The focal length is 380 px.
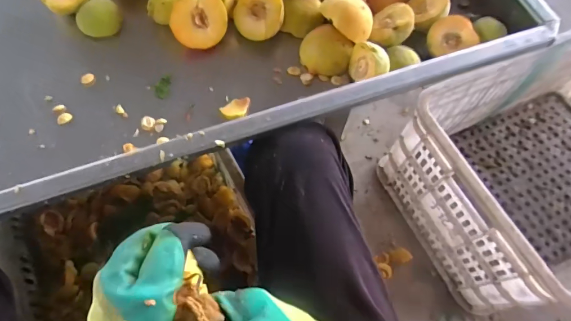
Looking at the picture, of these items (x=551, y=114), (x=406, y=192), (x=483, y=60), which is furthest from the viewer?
(x=551, y=114)

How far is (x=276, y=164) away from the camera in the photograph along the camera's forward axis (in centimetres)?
38.5

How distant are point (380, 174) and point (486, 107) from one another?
0.800 ft

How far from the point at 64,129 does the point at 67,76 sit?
0.246 feet

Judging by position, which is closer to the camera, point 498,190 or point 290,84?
point 290,84

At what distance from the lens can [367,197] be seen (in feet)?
2.771

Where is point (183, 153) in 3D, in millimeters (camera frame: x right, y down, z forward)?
(-102, -7, 375)

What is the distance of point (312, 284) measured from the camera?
378 mm

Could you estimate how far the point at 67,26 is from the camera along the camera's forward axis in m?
0.496

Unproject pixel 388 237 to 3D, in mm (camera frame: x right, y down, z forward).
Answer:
(211, 160, 826)

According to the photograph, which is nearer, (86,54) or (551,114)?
(86,54)

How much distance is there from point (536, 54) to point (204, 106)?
573 mm

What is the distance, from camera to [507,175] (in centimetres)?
88.1

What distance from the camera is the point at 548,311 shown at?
815 millimetres

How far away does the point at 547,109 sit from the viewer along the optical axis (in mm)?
948

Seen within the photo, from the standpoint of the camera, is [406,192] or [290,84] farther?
[406,192]

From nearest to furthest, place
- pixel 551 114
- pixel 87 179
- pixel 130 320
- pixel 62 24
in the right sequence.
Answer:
1. pixel 130 320
2. pixel 87 179
3. pixel 62 24
4. pixel 551 114

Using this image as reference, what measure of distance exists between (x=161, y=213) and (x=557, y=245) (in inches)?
30.77

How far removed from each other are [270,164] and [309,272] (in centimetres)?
11.2

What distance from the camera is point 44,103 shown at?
1.460 feet

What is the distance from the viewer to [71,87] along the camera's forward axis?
456 millimetres

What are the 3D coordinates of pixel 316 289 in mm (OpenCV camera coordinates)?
(28, 123, 377)

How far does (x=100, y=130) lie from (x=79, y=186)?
110mm
